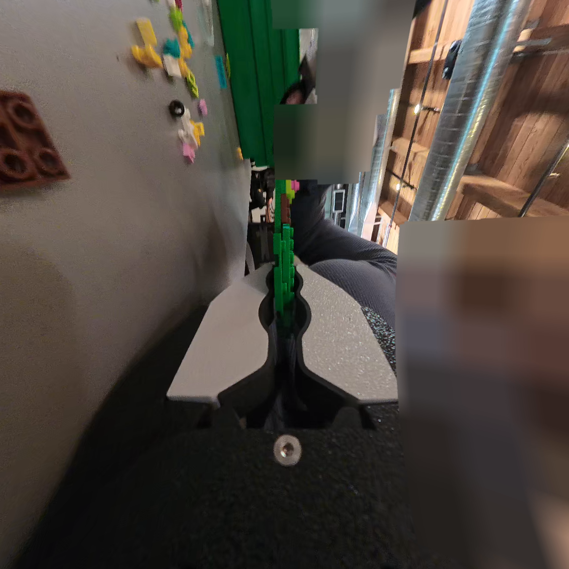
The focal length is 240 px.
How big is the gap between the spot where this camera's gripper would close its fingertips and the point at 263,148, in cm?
45.4

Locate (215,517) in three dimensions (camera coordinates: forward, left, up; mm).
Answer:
(41, 12, -40)

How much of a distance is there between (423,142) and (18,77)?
5159mm

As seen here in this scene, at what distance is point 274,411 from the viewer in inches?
8.68

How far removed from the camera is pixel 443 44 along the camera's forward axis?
10.080 feet

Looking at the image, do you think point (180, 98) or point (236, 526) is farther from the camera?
point (180, 98)

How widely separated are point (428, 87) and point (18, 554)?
534.6 cm

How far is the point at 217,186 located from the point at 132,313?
7.33 inches

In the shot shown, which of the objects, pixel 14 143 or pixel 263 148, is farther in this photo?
pixel 263 148

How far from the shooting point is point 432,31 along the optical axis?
3.514 m

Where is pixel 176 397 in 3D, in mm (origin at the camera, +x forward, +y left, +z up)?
(63, 29, -30)

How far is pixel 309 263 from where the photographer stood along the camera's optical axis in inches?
20.86

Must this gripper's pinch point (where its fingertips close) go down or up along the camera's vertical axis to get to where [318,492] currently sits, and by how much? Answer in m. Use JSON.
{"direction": "down", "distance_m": 0.047}

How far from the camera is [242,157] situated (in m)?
0.504

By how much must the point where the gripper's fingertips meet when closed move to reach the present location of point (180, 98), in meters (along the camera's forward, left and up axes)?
(0.011, 0.068, 0.111)

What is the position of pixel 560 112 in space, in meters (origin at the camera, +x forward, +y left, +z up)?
(2.157, -2.491, 1.554)

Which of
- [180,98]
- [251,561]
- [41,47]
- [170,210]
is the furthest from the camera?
[180,98]

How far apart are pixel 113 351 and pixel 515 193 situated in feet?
11.863

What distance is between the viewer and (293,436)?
52 millimetres

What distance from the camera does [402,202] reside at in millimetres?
4907

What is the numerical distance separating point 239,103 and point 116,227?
50.0cm

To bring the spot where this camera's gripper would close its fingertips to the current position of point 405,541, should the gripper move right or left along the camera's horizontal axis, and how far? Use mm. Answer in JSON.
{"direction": "right", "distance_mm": 19}

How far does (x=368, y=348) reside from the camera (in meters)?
0.077

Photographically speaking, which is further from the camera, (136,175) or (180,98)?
(180,98)

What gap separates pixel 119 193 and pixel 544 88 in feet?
12.408

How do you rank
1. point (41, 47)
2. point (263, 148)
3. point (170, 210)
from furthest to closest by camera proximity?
point (263, 148) → point (170, 210) → point (41, 47)

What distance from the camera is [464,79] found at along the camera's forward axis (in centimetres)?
213.8
